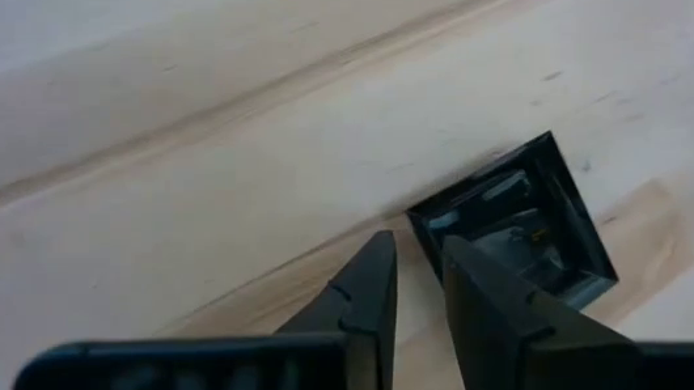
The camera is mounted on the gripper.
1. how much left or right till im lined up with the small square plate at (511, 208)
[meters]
It's 0.035 m right.
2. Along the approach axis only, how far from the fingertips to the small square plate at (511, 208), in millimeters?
The small square plate at (511, 208) is 43 mm ahead.
